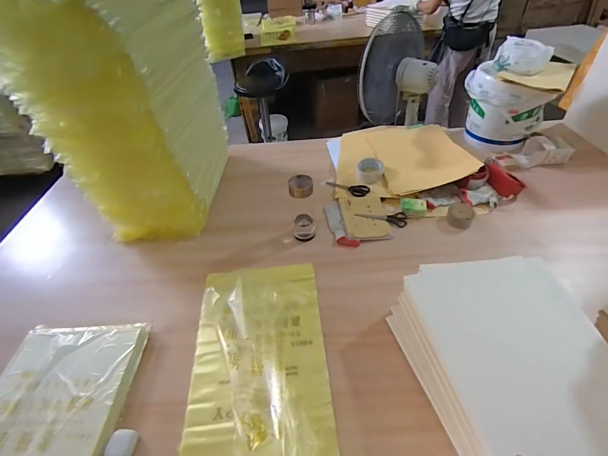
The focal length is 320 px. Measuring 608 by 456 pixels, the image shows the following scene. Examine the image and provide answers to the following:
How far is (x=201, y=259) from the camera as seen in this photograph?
39.98 inches

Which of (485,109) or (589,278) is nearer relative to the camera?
(589,278)

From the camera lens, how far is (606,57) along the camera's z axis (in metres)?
1.05

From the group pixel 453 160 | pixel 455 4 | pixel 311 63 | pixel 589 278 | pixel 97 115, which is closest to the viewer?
pixel 97 115

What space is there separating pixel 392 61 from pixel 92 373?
1.39 m

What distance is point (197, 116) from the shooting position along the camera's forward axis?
3.033ft

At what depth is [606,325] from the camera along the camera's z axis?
693mm

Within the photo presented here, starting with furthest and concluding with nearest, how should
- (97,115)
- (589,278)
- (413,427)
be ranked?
(589,278) → (97,115) → (413,427)

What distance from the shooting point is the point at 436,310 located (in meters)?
0.66

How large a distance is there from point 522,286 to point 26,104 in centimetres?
104.0

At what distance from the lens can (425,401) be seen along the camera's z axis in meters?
0.61

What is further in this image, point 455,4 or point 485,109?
point 455,4

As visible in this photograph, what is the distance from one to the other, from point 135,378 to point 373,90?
126.3 cm

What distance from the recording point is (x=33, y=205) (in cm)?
123.9

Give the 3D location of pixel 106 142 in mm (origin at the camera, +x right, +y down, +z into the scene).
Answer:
(-467, -202, 748)

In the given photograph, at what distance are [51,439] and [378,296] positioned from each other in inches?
28.40

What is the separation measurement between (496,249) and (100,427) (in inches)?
39.40

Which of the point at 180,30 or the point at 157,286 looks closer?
the point at 180,30

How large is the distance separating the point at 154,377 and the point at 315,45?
2298 millimetres

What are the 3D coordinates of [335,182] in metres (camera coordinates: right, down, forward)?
(0.110, -0.158, 1.099)

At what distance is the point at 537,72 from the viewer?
39.15 inches

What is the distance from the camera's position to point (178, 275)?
1.05m

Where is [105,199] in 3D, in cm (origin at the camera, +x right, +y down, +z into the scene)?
(-58.1, -8.4, 92.8)
